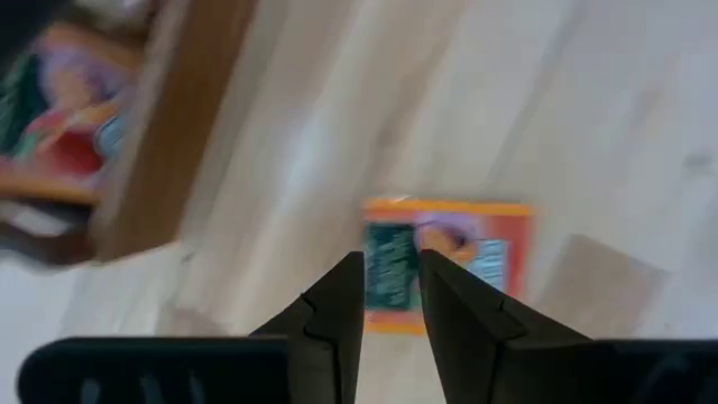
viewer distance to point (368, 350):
179 mm
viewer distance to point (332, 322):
65 mm
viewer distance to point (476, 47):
162 mm
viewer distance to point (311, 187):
175 mm
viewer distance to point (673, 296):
163 mm
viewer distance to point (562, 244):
166 mm
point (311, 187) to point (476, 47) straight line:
99 mm
